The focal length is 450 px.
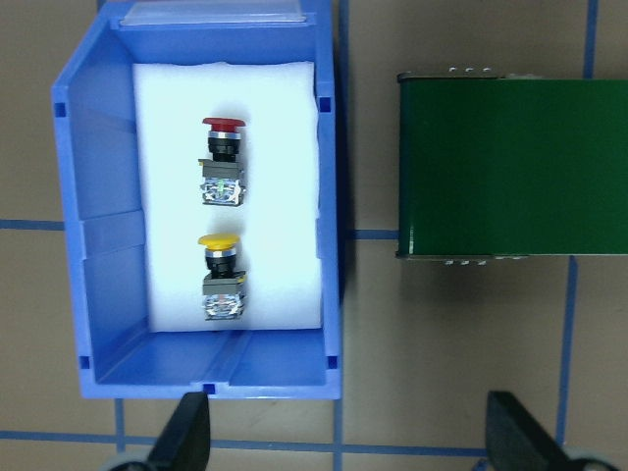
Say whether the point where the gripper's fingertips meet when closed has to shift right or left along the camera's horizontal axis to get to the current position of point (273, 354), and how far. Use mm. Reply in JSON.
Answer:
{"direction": "left", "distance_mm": 50}

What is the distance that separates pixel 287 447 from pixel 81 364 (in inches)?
9.88

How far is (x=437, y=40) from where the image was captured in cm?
44.6

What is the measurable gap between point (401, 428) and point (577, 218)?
28.0cm

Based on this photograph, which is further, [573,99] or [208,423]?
[573,99]

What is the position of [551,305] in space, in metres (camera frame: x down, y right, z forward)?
(0.071, 0.246, 0.475)

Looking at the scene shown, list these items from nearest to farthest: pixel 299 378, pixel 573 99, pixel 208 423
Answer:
pixel 208 423 → pixel 299 378 → pixel 573 99

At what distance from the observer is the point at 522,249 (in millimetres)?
397

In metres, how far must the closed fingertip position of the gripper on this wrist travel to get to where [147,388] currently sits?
0.248

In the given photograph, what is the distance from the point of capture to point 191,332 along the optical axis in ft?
1.488

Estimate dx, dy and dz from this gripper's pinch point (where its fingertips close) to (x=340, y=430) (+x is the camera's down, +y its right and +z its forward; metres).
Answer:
(0.153, 0.013, 0.337)

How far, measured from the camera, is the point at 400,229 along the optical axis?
406 millimetres

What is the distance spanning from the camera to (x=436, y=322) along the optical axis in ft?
1.574

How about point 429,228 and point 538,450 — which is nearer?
point 538,450

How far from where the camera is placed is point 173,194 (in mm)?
438

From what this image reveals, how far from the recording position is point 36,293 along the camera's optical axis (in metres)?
0.486

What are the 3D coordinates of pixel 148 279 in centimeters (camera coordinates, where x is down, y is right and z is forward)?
(4.1, -16.5, 44.9)

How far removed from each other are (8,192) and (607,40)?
0.625m

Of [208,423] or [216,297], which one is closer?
[208,423]

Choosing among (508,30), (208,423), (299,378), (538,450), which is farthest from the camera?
(508,30)

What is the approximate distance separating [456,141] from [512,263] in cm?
15.9

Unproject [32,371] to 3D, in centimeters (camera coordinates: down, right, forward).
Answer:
(14.7, -31.1, 49.7)

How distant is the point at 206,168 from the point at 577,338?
41.5cm

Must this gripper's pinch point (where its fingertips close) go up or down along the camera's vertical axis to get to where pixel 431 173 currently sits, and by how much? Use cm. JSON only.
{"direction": "up", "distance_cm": 11.3}

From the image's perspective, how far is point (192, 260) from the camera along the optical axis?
44.6 cm

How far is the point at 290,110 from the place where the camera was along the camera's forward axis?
0.425 metres

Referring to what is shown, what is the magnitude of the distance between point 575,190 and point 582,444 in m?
0.293
